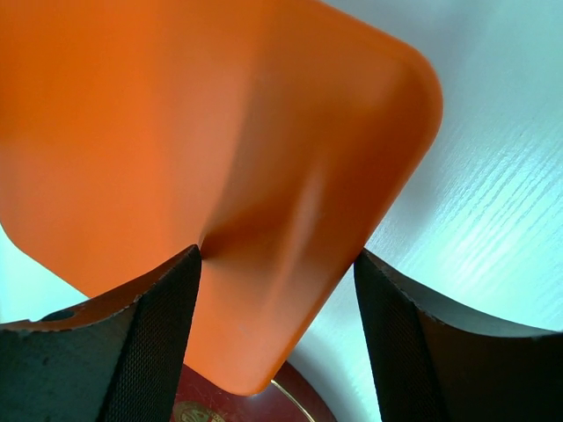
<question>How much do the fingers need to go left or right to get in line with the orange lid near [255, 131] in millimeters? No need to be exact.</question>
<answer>Left by 7 mm.</answer>
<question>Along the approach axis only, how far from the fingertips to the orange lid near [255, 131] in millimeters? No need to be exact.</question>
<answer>17 mm.</answer>
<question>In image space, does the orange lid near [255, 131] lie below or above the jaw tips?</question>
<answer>Above.</answer>
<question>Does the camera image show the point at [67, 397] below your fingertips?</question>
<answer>Yes.</answer>
